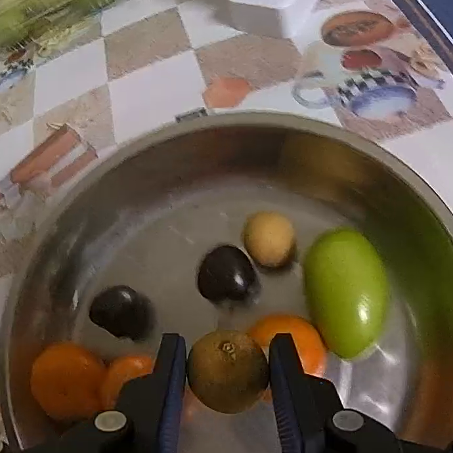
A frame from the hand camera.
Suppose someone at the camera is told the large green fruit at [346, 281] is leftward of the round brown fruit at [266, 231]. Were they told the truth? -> no
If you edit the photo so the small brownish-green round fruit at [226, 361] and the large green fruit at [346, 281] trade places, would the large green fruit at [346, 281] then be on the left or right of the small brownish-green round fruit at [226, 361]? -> left
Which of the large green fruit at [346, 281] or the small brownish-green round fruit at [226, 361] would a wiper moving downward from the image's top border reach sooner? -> the large green fruit
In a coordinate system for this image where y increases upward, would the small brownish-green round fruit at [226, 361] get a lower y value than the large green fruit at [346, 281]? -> yes
